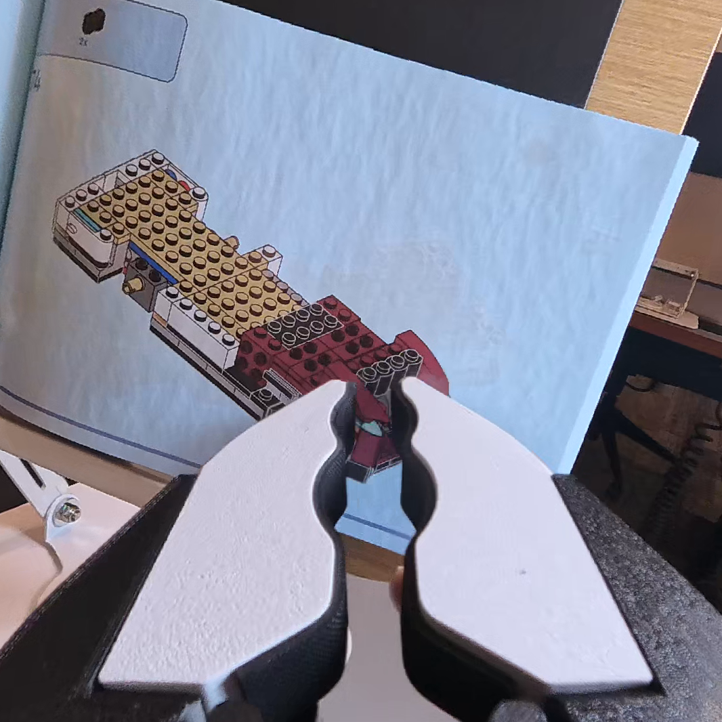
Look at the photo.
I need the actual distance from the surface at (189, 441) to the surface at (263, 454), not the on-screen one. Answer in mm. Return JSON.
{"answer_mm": 67}
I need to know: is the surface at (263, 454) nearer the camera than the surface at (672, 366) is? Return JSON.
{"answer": true}
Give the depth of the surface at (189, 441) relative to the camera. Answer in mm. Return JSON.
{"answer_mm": 158}
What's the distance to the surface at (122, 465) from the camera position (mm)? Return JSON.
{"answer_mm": 164}
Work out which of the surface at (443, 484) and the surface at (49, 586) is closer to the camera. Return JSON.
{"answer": "surface at (443, 484)"}
